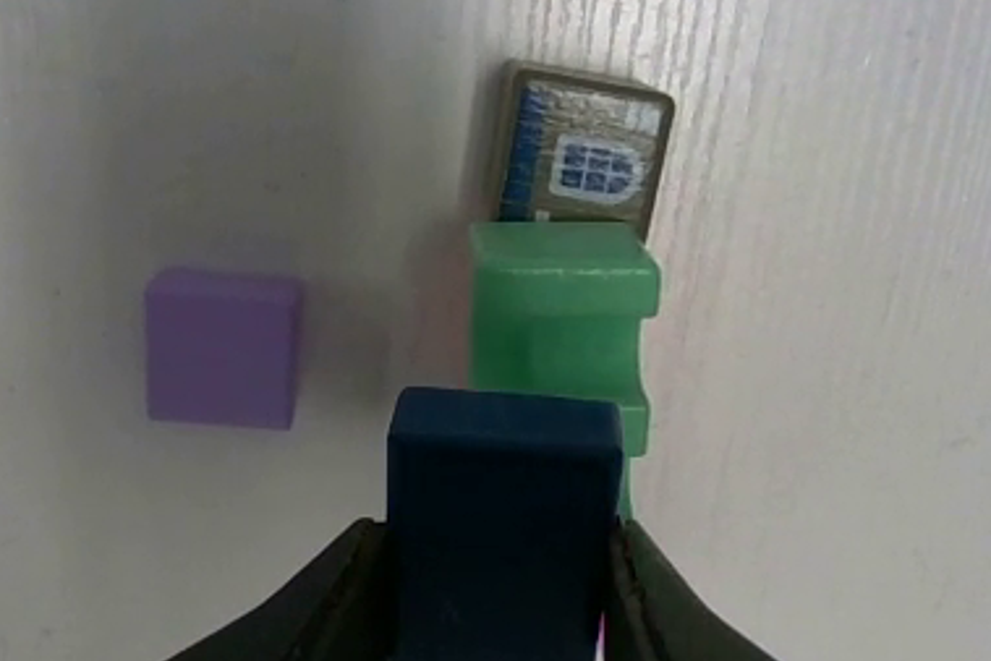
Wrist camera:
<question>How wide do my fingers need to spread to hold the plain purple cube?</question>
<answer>0.030 meters.</answer>
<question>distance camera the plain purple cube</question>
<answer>0.208 meters.</answer>
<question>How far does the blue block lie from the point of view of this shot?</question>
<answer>0.131 meters.</answer>
